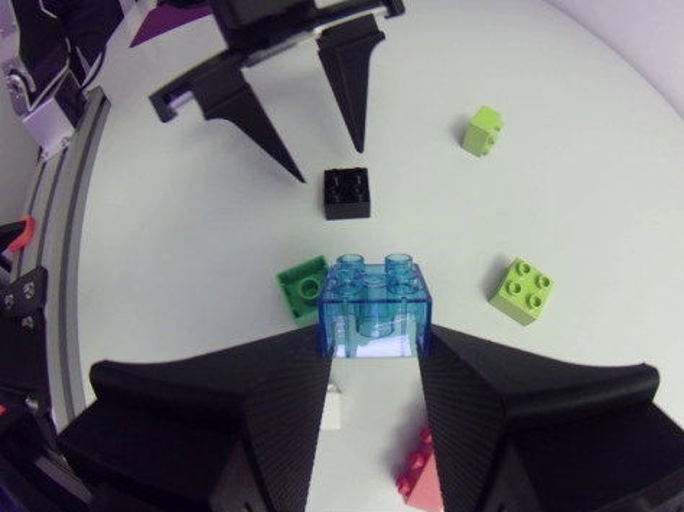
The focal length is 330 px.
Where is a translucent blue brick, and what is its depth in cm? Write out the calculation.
Position in the image: (374, 306)
Edges: (318, 306), (430, 306)
Span in the image = 430 - 318 = 112 px
True span ≈ 3.2 cm
Depth = focal length · true span / span in the image = 330 · 3.2 / 112 = 9.4 cm
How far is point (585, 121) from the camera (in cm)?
30.8
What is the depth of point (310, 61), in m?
0.330
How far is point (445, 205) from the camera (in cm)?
24.1
